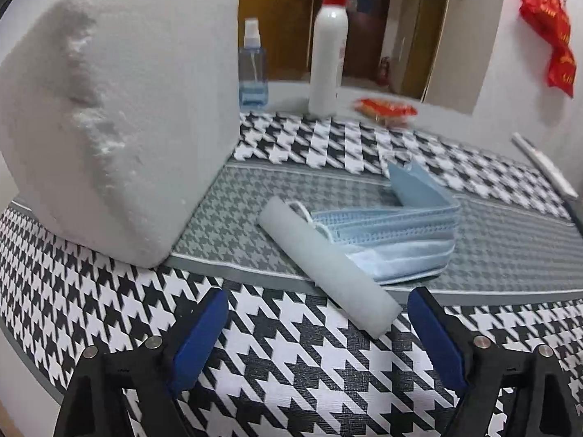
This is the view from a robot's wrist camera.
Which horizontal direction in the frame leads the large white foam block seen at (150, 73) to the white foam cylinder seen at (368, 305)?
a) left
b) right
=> b
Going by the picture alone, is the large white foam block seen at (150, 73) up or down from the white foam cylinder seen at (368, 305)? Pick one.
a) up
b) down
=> a
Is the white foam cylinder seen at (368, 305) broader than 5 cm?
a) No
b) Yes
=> a
